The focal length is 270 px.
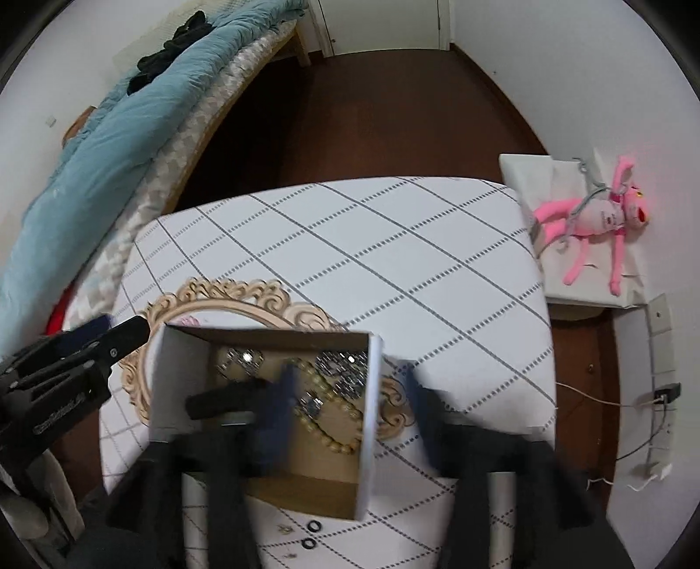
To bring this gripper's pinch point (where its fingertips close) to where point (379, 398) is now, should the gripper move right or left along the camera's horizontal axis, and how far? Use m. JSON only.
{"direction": "right", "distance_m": 0.024}

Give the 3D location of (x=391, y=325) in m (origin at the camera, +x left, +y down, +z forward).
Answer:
(-0.037, 0.024, 0.229)

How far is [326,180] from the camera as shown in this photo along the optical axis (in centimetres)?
89.8

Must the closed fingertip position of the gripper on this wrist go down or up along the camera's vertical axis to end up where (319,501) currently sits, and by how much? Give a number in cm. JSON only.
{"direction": "down", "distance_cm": 10.4}

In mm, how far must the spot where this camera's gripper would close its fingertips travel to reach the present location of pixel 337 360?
92

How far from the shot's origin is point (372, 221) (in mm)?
269

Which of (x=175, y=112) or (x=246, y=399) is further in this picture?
(x=175, y=112)

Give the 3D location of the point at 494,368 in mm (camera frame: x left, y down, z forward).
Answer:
(-123, 60, 199)

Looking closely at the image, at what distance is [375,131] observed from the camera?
0.957 m

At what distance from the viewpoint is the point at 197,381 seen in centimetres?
22.4

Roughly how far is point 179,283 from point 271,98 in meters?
1.510

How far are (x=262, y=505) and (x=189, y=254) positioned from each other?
0.992ft

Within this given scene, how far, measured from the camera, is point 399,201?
0.893 ft

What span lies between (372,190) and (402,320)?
15.0 centimetres

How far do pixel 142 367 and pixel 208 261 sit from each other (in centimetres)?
16.3

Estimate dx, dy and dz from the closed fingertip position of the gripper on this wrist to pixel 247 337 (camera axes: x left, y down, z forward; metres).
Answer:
(0.079, -0.005, 0.070)

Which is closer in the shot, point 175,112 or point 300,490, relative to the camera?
point 300,490

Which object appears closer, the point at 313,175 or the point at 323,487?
the point at 323,487

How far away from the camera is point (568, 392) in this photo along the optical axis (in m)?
0.510

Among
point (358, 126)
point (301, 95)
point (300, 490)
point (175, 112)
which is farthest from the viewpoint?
point (301, 95)

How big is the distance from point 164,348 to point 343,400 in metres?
0.159

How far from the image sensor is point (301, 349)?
221 mm

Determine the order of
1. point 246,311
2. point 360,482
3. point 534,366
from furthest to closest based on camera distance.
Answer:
point 246,311 > point 534,366 > point 360,482

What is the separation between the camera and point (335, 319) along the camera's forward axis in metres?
0.240

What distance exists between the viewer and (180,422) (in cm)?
19.3

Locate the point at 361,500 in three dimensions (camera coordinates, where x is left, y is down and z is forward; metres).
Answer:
(-0.008, 0.116, 0.123)

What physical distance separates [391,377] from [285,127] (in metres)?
1.270
